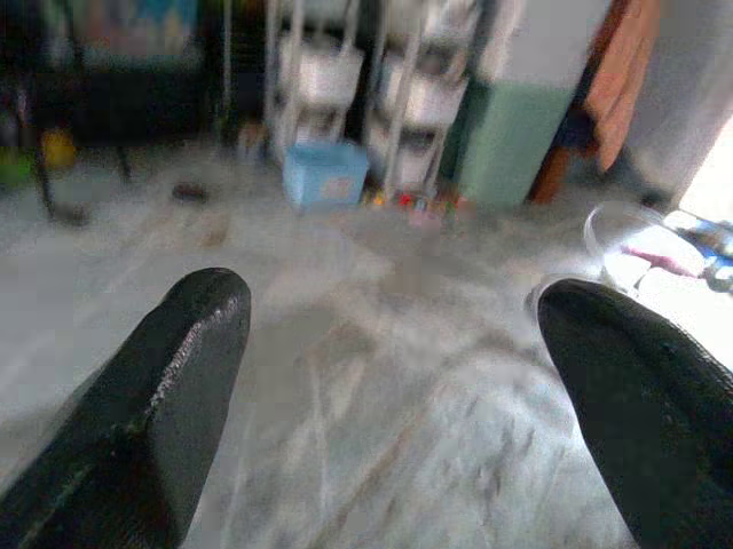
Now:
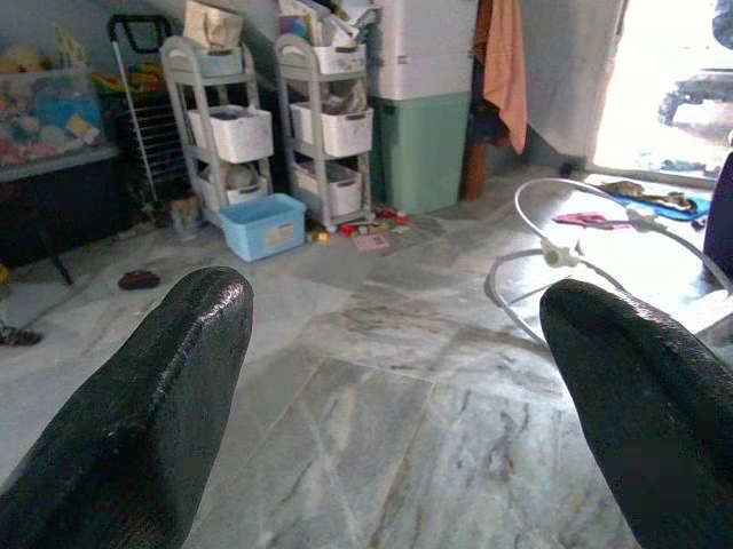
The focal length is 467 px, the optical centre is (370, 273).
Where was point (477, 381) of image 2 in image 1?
[489, 391]
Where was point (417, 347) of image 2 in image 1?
[440, 338]
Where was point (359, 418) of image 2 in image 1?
[361, 391]
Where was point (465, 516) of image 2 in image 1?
[437, 520]
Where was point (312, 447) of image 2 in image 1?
[308, 405]
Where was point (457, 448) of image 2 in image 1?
[449, 452]
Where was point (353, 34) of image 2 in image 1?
[470, 0]
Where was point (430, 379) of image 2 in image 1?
[442, 374]
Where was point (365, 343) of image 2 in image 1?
[390, 320]
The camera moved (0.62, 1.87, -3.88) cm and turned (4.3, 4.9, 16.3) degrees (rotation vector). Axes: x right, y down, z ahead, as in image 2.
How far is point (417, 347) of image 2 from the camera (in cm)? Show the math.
Match in image 1: (440, 338)
Lens distortion: small
Without the rotation = (440, 338) rotated by (-4.3, -4.9, -16.3) degrees = (421, 356)
Disparity in y = 356 − 347 = 9 px, too small to triangulate
Depth ≈ 129.2 cm
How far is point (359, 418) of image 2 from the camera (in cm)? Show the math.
Match in image 1: (361, 391)
Lens distortion: small
Without the rotation = (361, 391) rotated by (-4.3, -4.9, -16.3) degrees = (360, 432)
Disparity in y = 432 − 418 = 14 px
Pixels from centre = 432 − 273 = 159 px
Depth = (focal length × move down − pixels from centre × move ahead) ÷ disparity = (467 × 1.87 − 159 × (-3.88)) ÷ 14 = (873.29 − (-616.92)) ÷ 14 = 1490.21 ÷ 14 = 106.4 cm
